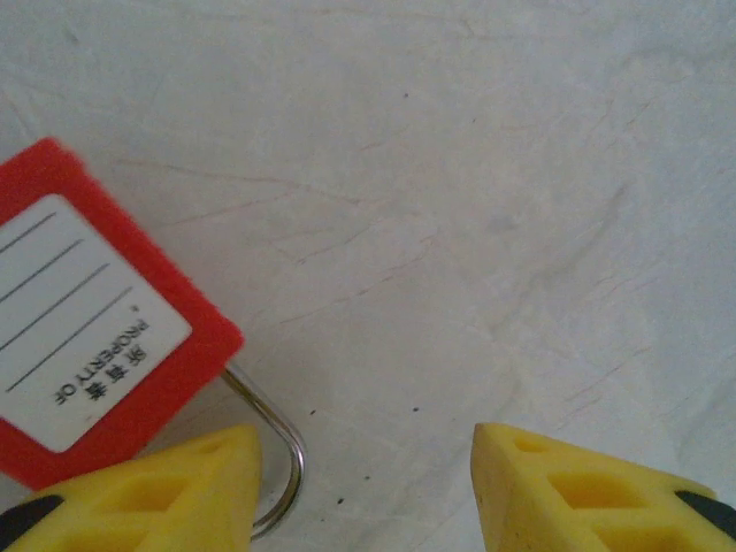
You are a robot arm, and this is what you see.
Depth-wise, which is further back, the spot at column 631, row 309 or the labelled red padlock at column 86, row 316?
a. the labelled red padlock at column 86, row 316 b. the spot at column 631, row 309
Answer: b
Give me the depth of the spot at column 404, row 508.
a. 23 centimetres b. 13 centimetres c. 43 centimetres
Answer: b
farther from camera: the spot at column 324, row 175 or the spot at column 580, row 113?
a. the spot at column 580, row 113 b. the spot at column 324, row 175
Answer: a
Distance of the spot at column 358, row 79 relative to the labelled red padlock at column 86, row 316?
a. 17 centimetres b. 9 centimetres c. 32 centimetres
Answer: b
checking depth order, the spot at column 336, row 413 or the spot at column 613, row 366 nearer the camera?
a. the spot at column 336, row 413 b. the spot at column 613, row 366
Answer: a
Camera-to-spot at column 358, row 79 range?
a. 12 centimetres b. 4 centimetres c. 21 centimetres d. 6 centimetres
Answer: a
